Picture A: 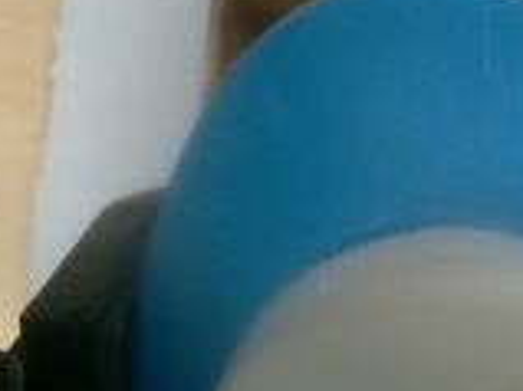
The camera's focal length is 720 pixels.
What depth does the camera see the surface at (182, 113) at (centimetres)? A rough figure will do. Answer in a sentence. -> I'd say 47 cm.
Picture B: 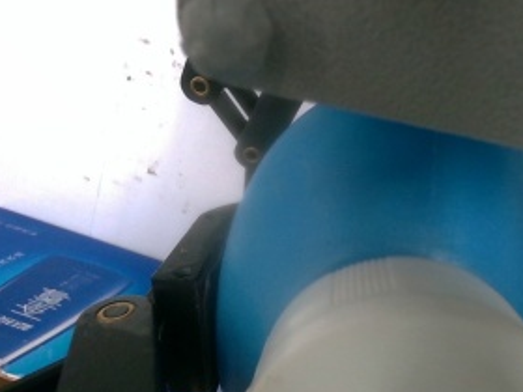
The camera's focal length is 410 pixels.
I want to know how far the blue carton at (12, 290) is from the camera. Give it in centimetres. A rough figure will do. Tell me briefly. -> 28 cm from the camera.
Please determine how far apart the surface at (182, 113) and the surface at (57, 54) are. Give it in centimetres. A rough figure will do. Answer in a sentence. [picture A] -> I'd say 9 cm.
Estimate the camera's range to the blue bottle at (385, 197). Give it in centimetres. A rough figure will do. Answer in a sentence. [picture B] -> The depth is 6 cm.
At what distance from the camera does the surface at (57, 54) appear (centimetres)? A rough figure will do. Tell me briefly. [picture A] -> Estimated at 48 cm.
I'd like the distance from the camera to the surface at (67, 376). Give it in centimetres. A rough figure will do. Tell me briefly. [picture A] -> 9 cm or so.
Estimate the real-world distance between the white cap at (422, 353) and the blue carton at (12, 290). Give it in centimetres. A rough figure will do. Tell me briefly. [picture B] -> Straight line: 30 cm.
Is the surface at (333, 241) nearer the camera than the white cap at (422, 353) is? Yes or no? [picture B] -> No.
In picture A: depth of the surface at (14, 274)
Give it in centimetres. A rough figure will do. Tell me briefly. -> Looks like 51 cm.
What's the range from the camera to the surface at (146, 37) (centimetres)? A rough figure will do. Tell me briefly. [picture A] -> About 47 cm.
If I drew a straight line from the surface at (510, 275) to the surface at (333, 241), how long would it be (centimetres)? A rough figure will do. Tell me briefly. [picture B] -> Close to 3 cm.
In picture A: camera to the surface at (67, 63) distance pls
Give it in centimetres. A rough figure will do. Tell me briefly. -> Roughly 48 cm from the viewpoint.
